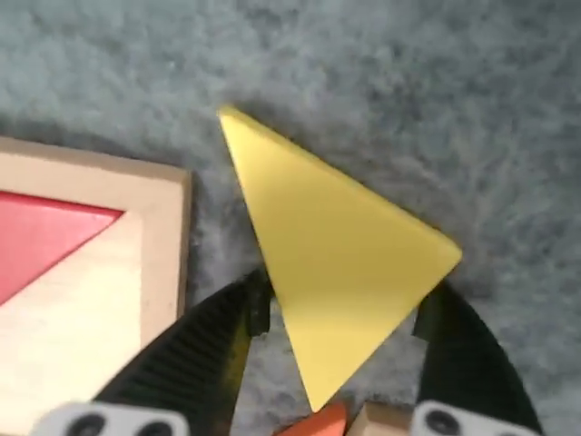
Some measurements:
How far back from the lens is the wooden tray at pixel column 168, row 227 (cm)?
approx. 9.6 centimetres

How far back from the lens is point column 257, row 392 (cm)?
approx. 13.2 centimetres

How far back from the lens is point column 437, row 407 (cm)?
approx. 7.4 centimetres

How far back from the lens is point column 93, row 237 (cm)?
approx. 9.8 centimetres

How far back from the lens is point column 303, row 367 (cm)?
approx. 11.6 centimetres

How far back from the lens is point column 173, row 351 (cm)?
approx. 8.7 centimetres

